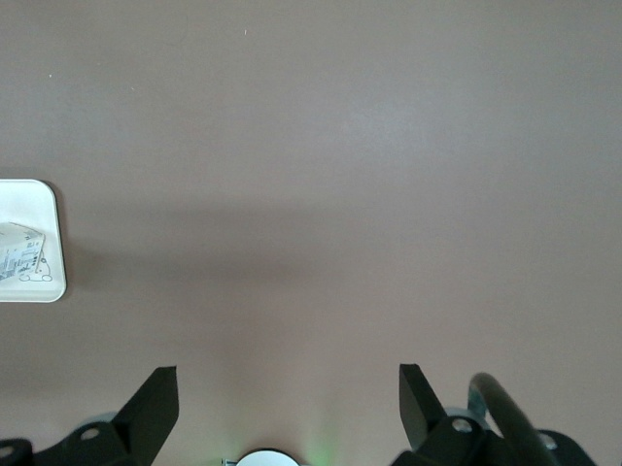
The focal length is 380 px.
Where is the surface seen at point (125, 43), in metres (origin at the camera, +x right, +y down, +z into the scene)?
(-0.299, -0.306, 0.594)

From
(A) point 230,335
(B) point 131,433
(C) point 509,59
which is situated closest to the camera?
(B) point 131,433

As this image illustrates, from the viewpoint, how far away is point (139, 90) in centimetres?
60.8

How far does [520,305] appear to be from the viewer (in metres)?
0.66

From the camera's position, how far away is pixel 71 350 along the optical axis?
27.72 inches

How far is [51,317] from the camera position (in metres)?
0.69

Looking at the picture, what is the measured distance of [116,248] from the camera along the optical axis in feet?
2.17

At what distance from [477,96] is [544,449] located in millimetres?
607

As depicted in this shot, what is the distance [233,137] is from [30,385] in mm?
624

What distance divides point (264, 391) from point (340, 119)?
51.1 cm

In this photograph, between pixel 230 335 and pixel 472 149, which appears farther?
pixel 230 335

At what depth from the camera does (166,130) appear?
61.9 centimetres

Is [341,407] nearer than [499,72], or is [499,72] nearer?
[499,72]

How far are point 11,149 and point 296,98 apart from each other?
492 mm

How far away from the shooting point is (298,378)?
0.70m

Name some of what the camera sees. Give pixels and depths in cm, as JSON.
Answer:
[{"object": "tray", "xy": [29, 194], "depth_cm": 63.9}]

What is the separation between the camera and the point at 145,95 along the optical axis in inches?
23.97

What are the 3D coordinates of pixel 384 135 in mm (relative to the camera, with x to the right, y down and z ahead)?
(115, -161, 609)
